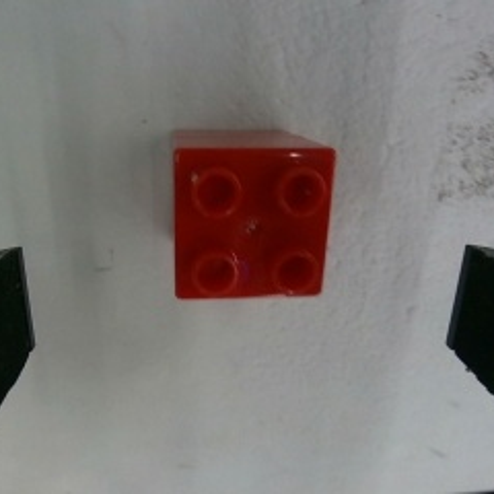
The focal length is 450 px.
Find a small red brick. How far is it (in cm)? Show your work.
Location: (254, 217)
Edge pixels: (173, 216), (328, 216)
Span in the image = 328 - 173 = 155 px
True span: about 3.1 cm
Distance from the camera = focal length * true span / span in the image = 450 * 3.1 / 155 = 9.0 cm
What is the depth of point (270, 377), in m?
0.156
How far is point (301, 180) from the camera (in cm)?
8.8
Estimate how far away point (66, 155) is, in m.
0.124
